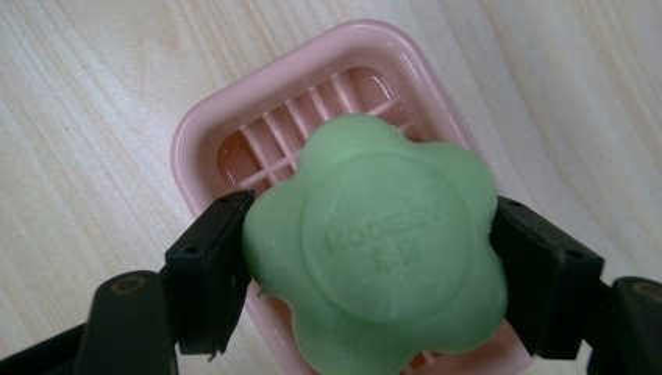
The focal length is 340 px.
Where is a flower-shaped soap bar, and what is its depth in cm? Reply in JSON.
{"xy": [369, 252], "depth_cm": 6.9}
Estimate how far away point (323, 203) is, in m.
0.072
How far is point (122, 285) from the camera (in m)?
0.064
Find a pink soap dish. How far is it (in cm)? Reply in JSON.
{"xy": [356, 72], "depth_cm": 10.9}
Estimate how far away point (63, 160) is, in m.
0.136
